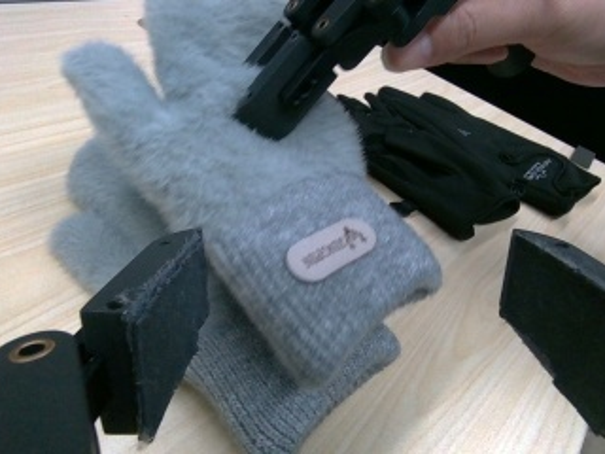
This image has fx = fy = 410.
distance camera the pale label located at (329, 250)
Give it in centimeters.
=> around 14.1 cm
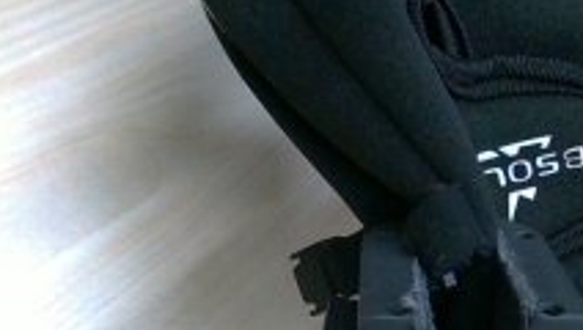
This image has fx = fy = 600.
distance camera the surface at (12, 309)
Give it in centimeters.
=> around 17.3 cm
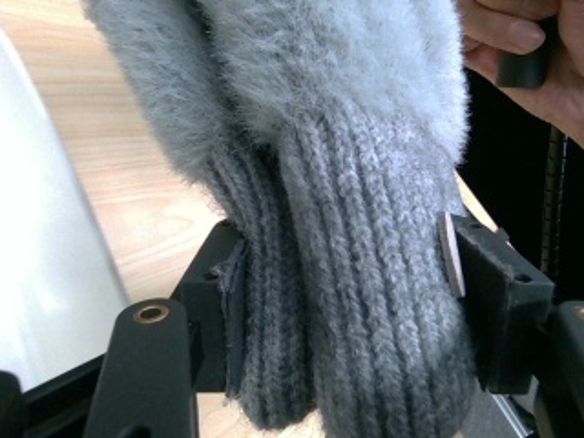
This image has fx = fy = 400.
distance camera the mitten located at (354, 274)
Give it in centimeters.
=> around 7.4 cm
